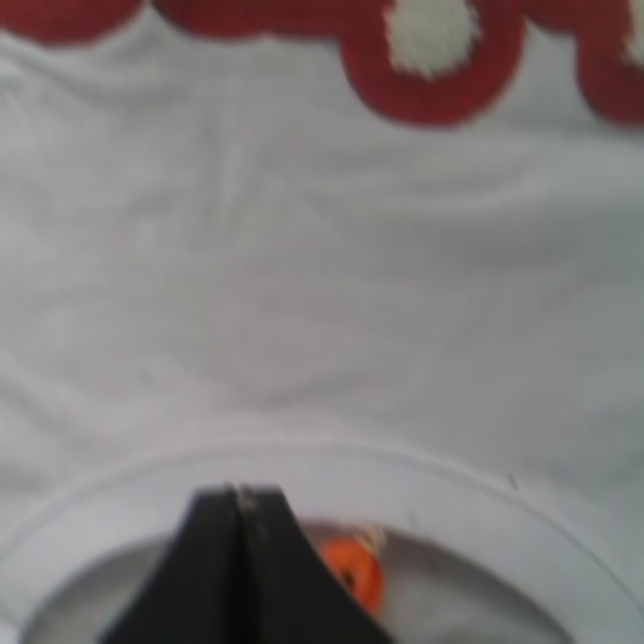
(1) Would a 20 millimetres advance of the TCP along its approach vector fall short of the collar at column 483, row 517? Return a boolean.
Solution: true
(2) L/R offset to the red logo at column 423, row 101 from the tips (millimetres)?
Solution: 42 millimetres to the right
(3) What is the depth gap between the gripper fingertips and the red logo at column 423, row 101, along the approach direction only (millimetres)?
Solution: 82 millimetres
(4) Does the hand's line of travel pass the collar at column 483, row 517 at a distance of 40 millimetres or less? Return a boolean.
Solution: false
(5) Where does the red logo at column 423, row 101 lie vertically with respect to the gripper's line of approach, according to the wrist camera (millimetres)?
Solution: 61 millimetres up
